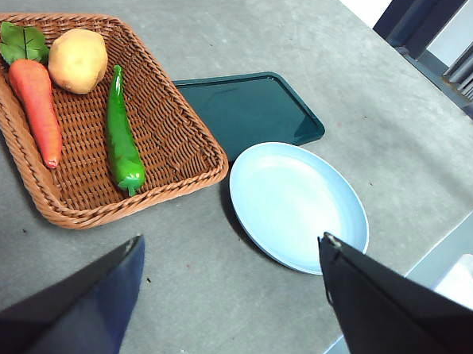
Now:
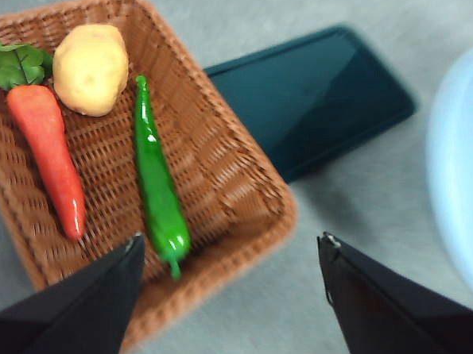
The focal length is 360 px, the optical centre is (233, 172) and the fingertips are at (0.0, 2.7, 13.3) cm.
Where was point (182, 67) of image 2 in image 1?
[149, 67]
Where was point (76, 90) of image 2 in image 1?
[67, 66]
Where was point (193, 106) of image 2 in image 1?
[155, 95]
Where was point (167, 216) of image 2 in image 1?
[128, 157]
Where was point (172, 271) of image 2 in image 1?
[129, 193]
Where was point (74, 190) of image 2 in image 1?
[54, 133]
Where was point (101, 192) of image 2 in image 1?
[74, 145]
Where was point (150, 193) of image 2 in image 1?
[116, 143]
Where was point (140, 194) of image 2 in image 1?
[106, 150]
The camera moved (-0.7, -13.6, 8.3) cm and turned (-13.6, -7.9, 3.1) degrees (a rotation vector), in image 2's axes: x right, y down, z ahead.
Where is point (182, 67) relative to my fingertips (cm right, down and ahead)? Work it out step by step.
Same point in image 1: (149, 67)
Lens distortion: small
Without the rotation = (149, 67) rotated by (13.6, 7.9, -3.1) degrees = (186, -27)
Disparity in y = -27 − 67 = -94 px
Pixels from centre = -27 − 172 = -199 px
Depth = (focal length × move down − pixels from centre × move ahead) ÷ disparity = (360 × (-13.6) − (-199) × 8.3) ÷ (-94) = (-4896 − (-1651.7)) ÷ (-94) = -3244.3 ÷ (-94) = 34.5 cm
Right of the camera = (x − centre x) × depth ÷ focal length = (182 − 233) × 34.5 ÷ 360 = -4.9 cm
Down from the camera = (y − centre y) × depth ÷ focal length = (67 − 172) × 34.5 ÷ 360 = -10.1 cm
Offset = (right, down, depth) − fingertips = (-4.9, -10.1, 34.5) − (0.0, 2.7, 13.3) = (-4.9, -12.8, 21.2) cm
Would closing now pinch that exact spot? no
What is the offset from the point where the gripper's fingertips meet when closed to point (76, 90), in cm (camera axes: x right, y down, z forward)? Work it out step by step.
Same point in image 1: (67, 66)
Lens distortion: small
Without the rotation = (67, 66) rotated by (13.6, 7.9, -3.1) degrees = (103, -18)
Disparity in y = -18 − 90 = -108 px
Pixels from centre = -18 − 172 = -190 px
Depth = (focal length × move down − pixels from centre × move ahead) ÷ disparity = (360 × (-13.6) − (-190) × 8.3) ÷ (-108) = (-4896 − (-1577)) ÷ (-108) = -3319 ÷ (-108) = 30.7 cm
Right of the camera = (x − centre x) × depth ÷ focal length = (76 − 233) × 30.7 ÷ 360 = -13.4 cm
Down from the camera = (y − centre y) × depth ÷ focal length = (90 − 172) × 30.7 ÷ 360 = -7.0 cm
Offset = (right, down, depth) − fingertips = (-13.4, -7.0, 30.7) − (0.0, 2.7, 13.3) = (-13.4, -9.7, 17.4) cm
Would closing now pinch that exact spot? no
